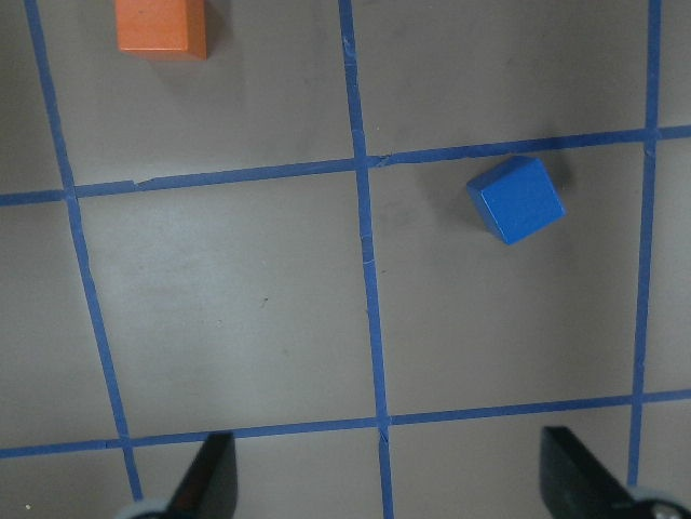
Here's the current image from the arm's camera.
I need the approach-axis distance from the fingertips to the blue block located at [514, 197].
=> 0.22 m in the pointing direction.
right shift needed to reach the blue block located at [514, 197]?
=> Yep.
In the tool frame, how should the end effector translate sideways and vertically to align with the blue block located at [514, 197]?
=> It's 0.11 m right and 0.08 m up.
